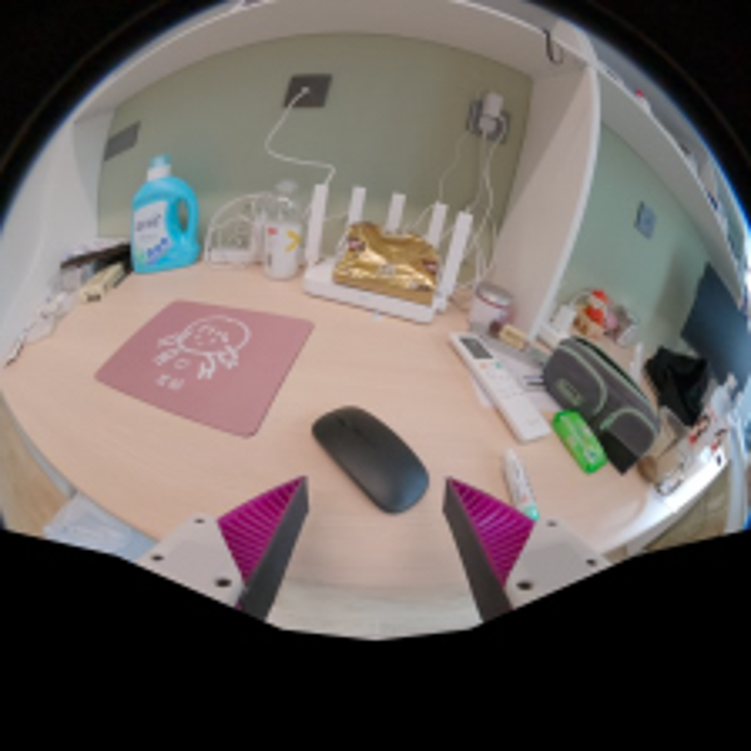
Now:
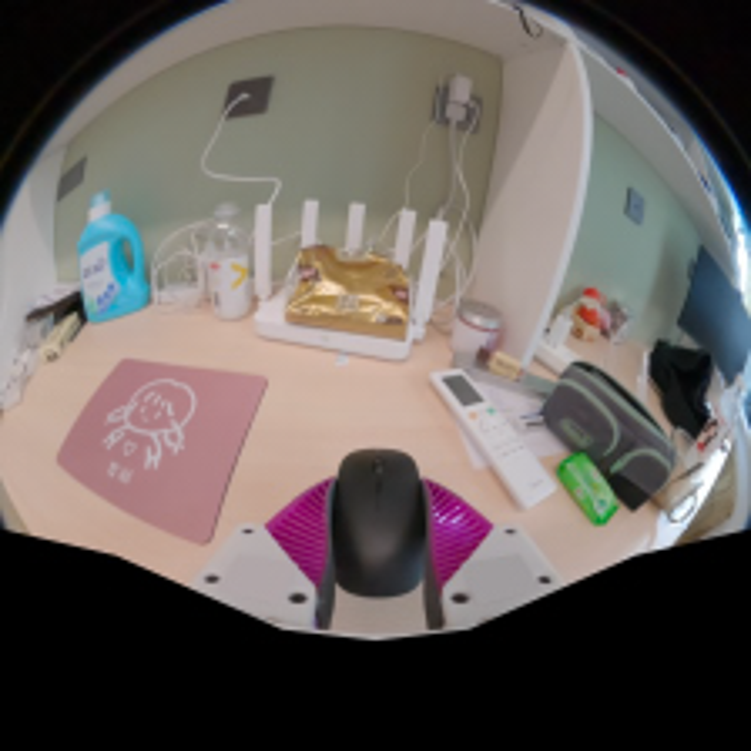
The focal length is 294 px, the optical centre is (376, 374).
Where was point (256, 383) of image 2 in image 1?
[304, 325]
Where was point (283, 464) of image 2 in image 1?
[325, 382]
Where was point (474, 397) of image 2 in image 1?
[485, 354]
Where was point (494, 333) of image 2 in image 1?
[506, 310]
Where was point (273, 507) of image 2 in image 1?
[315, 414]
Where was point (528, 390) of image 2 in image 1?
[531, 360]
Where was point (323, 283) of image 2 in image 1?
[367, 253]
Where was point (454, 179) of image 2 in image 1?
[481, 182]
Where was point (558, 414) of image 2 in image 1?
[555, 375]
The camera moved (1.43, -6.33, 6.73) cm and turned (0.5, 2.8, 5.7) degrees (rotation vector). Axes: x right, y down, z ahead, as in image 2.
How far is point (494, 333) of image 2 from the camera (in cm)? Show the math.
Same point in image 1: (506, 310)
Lens distortion: too large to triangulate
Depth ≈ 38.6 cm
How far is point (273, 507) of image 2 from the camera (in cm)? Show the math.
Same point in image 1: (315, 414)
Lens distortion: too large to triangulate
Depth ≈ 21.0 cm
